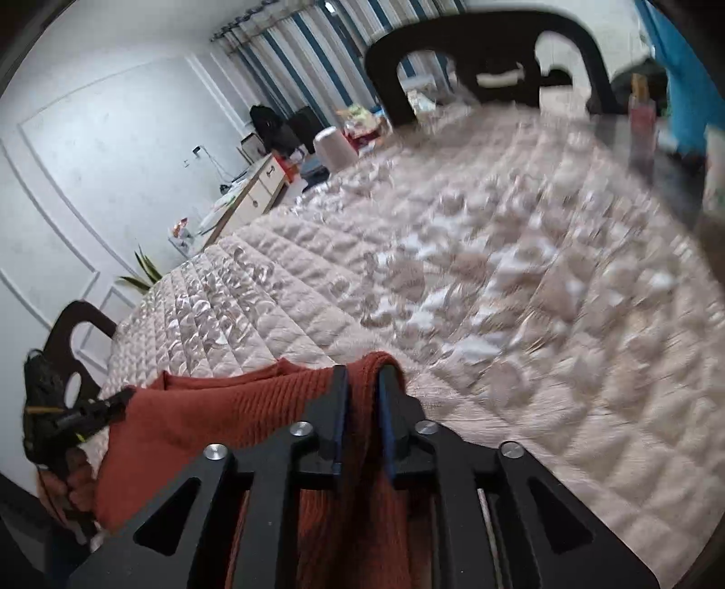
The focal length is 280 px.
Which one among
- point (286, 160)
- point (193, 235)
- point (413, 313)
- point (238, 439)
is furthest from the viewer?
point (286, 160)

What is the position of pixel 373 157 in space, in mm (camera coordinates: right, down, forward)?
(18, -203, 351)

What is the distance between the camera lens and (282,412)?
0.425 feet

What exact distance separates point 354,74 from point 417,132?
3820mm

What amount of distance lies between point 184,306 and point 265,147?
344.7cm

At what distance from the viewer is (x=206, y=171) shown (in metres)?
2.117

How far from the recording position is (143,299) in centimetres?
51.6

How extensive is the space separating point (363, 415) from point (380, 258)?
0.136 meters

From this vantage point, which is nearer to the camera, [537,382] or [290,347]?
[537,382]

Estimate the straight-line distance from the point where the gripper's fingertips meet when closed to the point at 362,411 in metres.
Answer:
0.029

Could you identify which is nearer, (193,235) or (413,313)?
(413,313)

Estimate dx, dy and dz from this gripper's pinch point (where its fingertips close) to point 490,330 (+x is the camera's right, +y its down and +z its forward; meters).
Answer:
(0.069, -0.022, 0.009)

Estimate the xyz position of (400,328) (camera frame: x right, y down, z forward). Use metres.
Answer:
(0.024, 0.015, 0.166)

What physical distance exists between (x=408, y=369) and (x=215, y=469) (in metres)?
0.112

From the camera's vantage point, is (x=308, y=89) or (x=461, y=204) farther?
(x=308, y=89)

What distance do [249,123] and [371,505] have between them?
154.47 inches

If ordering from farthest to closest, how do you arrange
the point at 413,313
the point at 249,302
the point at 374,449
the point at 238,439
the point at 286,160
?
the point at 286,160 → the point at 249,302 → the point at 413,313 → the point at 238,439 → the point at 374,449

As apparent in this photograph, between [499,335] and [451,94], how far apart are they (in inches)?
135.42

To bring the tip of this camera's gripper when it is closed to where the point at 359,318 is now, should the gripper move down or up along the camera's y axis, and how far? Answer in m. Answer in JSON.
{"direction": "up", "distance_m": 0.027}

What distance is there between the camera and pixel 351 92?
3.045 metres

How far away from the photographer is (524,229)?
16.2 centimetres

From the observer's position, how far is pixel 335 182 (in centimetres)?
34.8

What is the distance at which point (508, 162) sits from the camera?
21.0cm

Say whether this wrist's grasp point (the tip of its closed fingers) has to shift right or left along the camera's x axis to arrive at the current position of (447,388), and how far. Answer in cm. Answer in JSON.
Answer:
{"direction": "right", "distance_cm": 4.2}

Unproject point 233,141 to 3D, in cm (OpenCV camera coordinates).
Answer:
(-144.2, -184.7, 254.3)

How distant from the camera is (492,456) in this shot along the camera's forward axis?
6.6 centimetres

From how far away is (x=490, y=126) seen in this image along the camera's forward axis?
0.253 m
